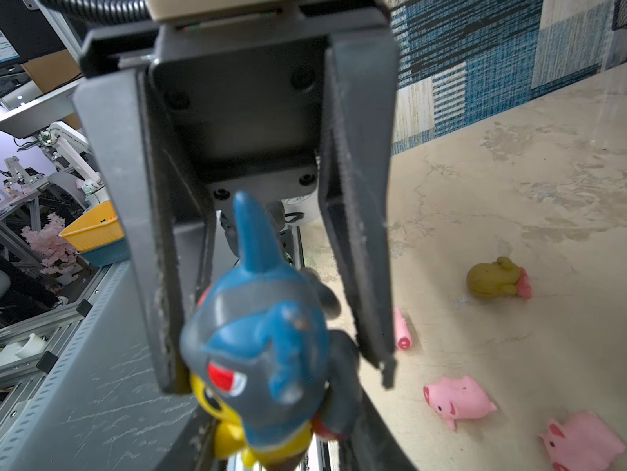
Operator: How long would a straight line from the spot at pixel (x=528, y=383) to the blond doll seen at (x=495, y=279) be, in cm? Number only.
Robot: 8.9
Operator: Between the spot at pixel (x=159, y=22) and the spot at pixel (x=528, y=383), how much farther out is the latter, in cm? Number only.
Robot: 17.6
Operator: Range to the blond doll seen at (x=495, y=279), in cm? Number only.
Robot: 29.7
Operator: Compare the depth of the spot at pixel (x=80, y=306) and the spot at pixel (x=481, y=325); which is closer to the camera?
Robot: spot at pixel (x=481, y=325)
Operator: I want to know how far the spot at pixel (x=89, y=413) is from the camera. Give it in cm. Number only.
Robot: 35.6
